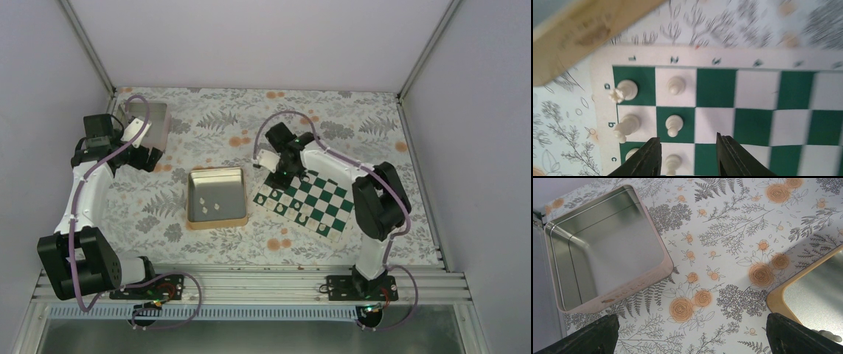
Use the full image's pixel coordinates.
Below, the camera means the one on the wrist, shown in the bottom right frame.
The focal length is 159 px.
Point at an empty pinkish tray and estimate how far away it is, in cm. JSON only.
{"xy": [653, 273], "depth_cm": 24.8}
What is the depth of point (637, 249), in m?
0.32
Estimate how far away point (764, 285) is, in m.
0.26
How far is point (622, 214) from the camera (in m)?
0.34
